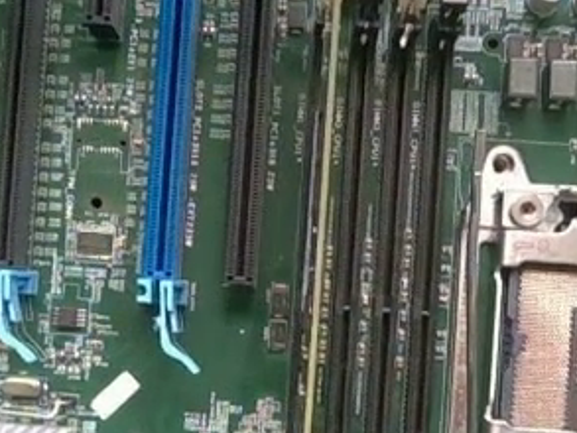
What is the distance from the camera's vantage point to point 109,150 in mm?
209

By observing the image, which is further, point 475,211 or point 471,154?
point 471,154

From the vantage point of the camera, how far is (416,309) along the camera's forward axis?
202 millimetres

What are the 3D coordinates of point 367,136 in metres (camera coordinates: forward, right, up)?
(0.209, 0.021, 0.021)

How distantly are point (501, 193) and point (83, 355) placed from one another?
4.64 inches

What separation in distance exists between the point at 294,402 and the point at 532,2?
0.402 ft

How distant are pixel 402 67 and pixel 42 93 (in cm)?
9.6

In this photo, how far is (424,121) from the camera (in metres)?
0.209

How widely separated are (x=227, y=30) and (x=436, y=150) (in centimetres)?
6.4

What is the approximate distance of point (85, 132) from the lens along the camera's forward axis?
0.687 ft

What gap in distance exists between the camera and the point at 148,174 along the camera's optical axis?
203 millimetres

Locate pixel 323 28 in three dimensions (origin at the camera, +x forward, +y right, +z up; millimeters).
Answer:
(206, 9, 48)

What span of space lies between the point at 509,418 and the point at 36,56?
157 millimetres

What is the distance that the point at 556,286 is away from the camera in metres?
0.204

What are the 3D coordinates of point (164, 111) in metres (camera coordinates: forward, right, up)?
(0.202, -0.032, 0.027)

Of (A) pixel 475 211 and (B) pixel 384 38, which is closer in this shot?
(A) pixel 475 211

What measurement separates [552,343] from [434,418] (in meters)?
0.036

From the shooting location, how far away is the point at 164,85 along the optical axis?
0.203 metres

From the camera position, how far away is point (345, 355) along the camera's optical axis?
0.662ft

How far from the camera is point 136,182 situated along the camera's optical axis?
0.683ft
